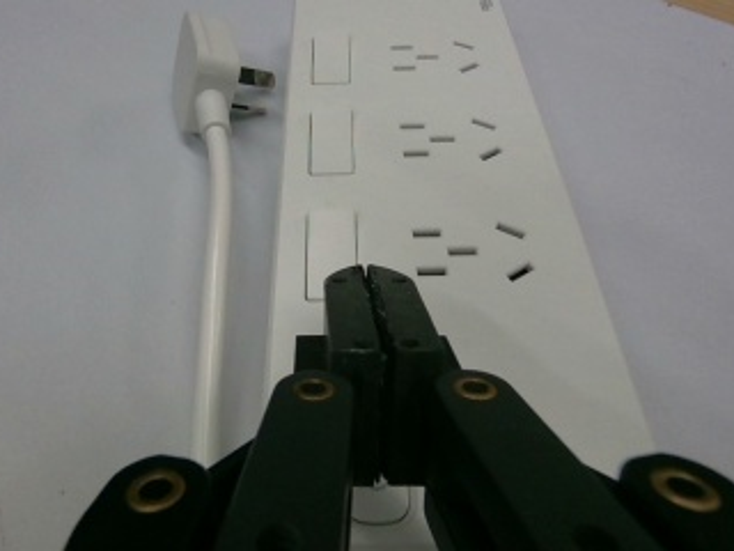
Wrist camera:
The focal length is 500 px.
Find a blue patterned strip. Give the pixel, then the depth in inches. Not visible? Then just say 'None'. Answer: None
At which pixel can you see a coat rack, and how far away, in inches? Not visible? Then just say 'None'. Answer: None
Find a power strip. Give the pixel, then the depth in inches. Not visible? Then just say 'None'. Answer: <434, 173>, 6.0 inches
